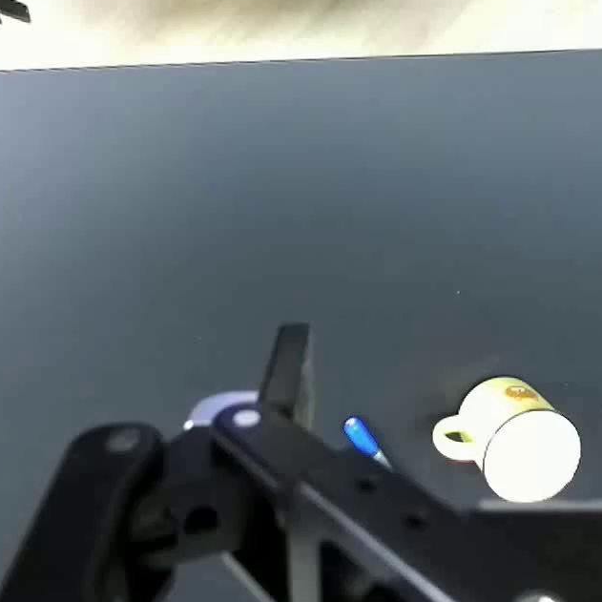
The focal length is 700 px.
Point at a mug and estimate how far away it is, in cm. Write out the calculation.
Pixel: (519, 442)
Endpoints: (461, 401), (568, 481)
Size in the image = √((568 - 461)² + (481 - 401)²) = 134 px
Real size ≈ 11.9 cm
Depth = focal length × real size / size in the image = 700 × 11.9 / 134 = 62.2 cm
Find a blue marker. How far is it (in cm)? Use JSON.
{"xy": [354, 432], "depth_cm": 66.2}
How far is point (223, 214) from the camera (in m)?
0.590
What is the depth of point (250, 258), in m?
0.606
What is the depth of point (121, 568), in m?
0.083
